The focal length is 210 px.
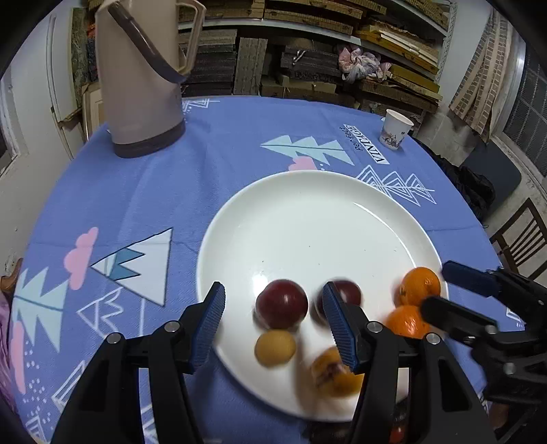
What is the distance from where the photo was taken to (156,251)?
7.78 inches

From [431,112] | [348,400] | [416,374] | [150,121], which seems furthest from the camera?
[431,112]

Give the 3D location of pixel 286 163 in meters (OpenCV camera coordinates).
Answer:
(0.019, -0.109, 0.316)

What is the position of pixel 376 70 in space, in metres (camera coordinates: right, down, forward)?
(0.639, -1.022, 0.913)

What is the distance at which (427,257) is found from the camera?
0.665 ft

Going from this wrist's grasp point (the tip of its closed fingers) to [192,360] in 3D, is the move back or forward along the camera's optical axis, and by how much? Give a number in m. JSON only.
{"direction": "back", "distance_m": 0.069}

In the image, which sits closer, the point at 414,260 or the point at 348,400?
the point at 348,400

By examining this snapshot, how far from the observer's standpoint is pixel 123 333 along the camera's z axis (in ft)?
0.461

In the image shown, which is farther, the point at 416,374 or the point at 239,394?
the point at 239,394

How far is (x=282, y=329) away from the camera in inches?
5.68

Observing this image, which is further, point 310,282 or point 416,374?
point 310,282

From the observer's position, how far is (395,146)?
417 mm

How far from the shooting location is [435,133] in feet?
3.862

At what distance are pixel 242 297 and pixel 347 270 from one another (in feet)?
0.358

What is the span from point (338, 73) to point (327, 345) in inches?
55.51

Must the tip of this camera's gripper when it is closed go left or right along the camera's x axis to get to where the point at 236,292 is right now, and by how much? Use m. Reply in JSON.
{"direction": "left", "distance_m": 0.033}

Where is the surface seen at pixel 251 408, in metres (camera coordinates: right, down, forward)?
(-0.019, 0.140, 0.123)

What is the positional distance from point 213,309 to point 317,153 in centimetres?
32.6

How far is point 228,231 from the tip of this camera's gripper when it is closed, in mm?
83

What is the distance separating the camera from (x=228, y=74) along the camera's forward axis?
0.979 m

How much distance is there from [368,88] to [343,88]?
18.9 cm

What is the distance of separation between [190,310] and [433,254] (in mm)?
253

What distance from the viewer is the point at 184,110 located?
41.1cm

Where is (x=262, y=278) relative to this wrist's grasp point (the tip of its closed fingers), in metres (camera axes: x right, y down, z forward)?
(-0.011, 0.007, 0.058)

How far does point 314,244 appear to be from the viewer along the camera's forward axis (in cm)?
21.9

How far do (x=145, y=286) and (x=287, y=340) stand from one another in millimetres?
142

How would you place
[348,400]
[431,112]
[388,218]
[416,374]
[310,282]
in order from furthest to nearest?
[431,112]
[388,218]
[310,282]
[348,400]
[416,374]
